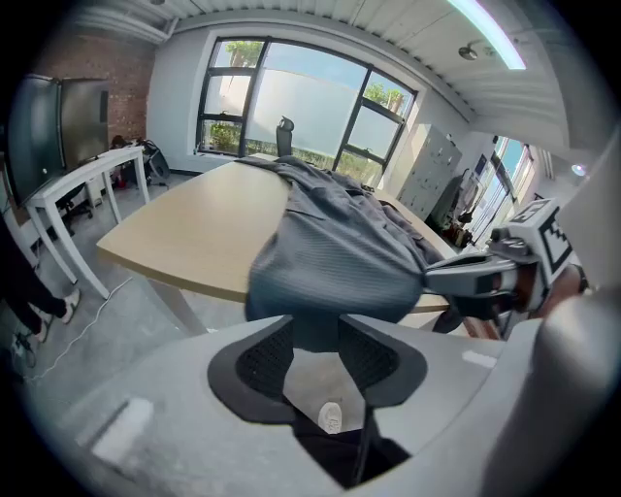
real distance the point at [352, 142] to the point at [283, 306] = 2.76 metres
the point at [352, 142] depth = 2.12 metres
camera distance difference the point at [402, 185] vs the point at [264, 197] = 1.53 metres
the point at [394, 179] depth (from camera) = 2.05 metres
less depth (the point at [283, 306] vs the point at [409, 165]) = the point at [283, 306]
the point at [356, 163] distance from lens = 2.37 metres
the point at [394, 179] ↔ the point at [356, 163] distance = 0.73 metres
